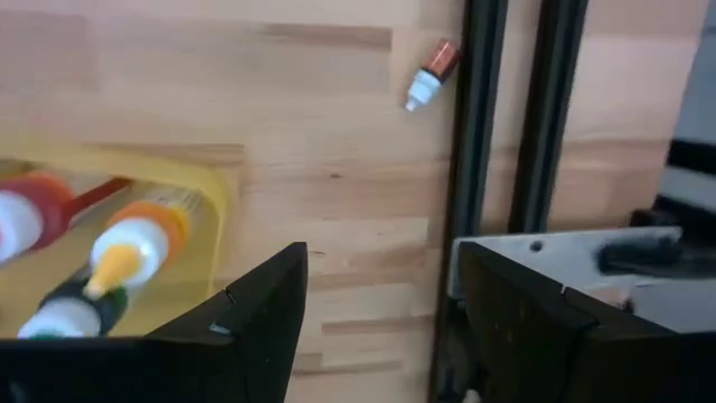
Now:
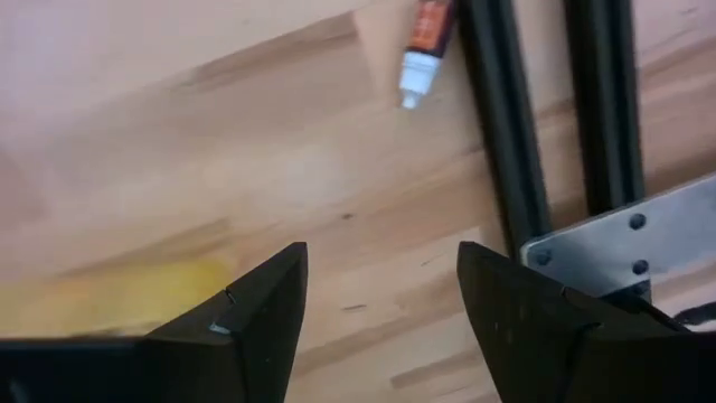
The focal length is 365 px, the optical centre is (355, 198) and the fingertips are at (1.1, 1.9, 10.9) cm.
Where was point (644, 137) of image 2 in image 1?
[555, 190]
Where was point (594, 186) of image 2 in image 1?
[516, 212]
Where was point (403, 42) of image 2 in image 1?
[420, 63]
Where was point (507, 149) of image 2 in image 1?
[466, 163]
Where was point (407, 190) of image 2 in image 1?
[386, 171]
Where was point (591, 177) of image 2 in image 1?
[516, 204]
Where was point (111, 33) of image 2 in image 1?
out of view
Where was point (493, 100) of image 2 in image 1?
[468, 124]
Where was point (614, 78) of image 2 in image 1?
[548, 139]
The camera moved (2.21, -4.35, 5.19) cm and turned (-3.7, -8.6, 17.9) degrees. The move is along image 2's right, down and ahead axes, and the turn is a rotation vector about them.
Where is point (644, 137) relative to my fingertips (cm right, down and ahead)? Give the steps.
Same point in image 1: (555, 190)
Lens distortion: small
Without the rotation = (555, 190) rotated by (3.7, 8.6, -17.9) degrees = (617, 88)
Shift in y = 88 − 137 = -49 px
Pixels from centre = 88 − 198 = -110 px
Depth = (focal length × move down − pixels from centre × move ahead) / shift = (365 × (-4.35) − (-110) × 5.19) / (-49) = (-1587.75 − (-570.9)) / (-49) = -1016.85 / (-49) = 20.8 cm
Right of the camera ≈ 16.7 cm
Down from the camera ≈ -3.5 cm
From the fingertips = (right, down, depth) − fingertips = (16.7, -3.5, 20.8) − (1.1, 1.9, 10.9) = (15.6, -5.4, 9.9) cm
Between the fingers? no
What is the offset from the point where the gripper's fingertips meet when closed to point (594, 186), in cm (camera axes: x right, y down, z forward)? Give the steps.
Same point in image 1: (516, 212)
Lens distortion: small
Without the rotation = (516, 212) rotated by (3.7, 8.6, -17.9) degrees = (579, 125)
Shift in y = 125 − 186 = -61 px
Pixels from centre = 125 − 198 = -73 px
Depth = (focal length × move down − pixels from centre × move ahead) / shift = (365 × (-4.35) − (-73) × 5.19) / (-61) = (-1587.75 − (-378.87)) / (-61) = -1208.88 / (-61) = 19.8 cm
Right of the camera = (x − centre x) × depth / focal length = (594 − 355) × 19.8 / 365 = 13.0 cm
Down from the camera = (y − centre y) × depth / focal length = (186 − 198) × 19.8 / 365 = -0.7 cm
From the fingertips = (right, down, depth) − fingertips = (13.0, -0.7, 19.8) − (1.1, 1.9, 10.9) = (11.9, -2.6, 8.9) cm
Between the fingers? no
